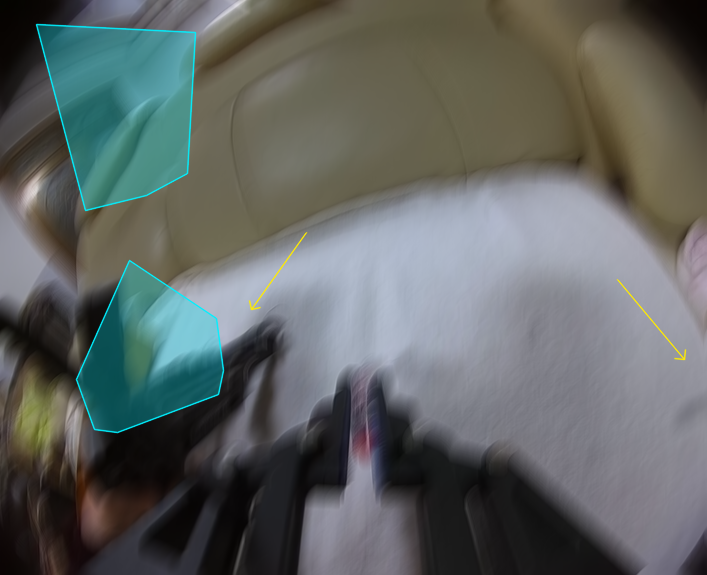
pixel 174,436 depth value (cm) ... 10.8
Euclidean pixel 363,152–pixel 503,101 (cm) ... 19.0
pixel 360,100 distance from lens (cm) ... 24.7
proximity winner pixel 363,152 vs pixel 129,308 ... pixel 363,152
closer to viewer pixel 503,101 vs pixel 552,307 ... pixel 552,307
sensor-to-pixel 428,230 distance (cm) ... 24.0
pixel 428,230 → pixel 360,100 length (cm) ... 18.2
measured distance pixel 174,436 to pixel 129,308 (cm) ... 59.5
